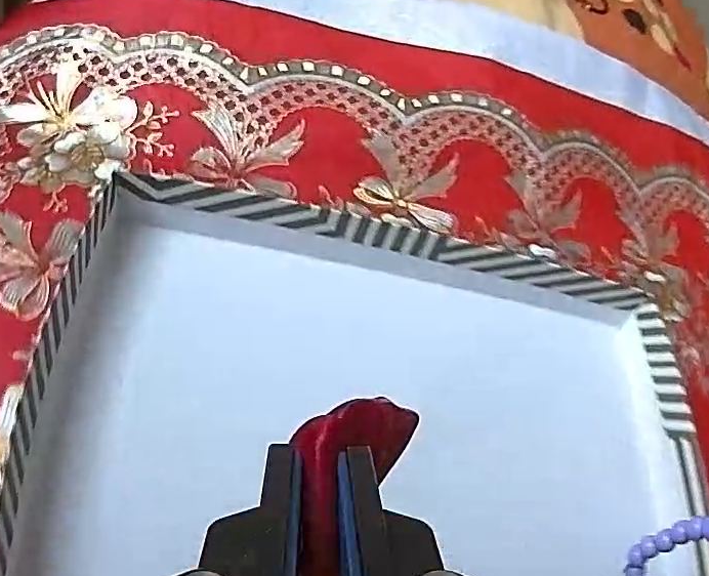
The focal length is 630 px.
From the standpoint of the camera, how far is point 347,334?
0.325 metres

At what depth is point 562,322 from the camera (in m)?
0.381

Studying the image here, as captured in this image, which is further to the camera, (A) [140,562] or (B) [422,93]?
(B) [422,93]

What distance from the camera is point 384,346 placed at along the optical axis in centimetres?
32.8

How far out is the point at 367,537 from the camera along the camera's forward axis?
91 millimetres

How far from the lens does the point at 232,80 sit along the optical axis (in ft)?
1.294

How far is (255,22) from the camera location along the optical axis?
414 millimetres

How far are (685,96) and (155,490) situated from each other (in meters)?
0.570

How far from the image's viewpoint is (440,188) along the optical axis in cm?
42.2

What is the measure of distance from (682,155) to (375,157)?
0.997ft

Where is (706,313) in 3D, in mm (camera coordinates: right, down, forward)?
(282, 17, 449)

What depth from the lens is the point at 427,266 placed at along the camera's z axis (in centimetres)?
35.6

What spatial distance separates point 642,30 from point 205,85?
435 mm

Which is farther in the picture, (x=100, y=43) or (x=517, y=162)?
(x=517, y=162)

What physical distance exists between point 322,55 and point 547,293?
22.1 centimetres

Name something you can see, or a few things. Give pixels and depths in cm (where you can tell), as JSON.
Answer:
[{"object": "striped-rimmed tray", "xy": [364, 237], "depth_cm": 34.0}, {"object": "dark red velvet bow", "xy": [361, 432]}]

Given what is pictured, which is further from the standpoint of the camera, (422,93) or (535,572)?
(422,93)

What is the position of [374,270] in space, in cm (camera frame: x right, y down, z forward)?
(1.1, -1.0, 35.7)
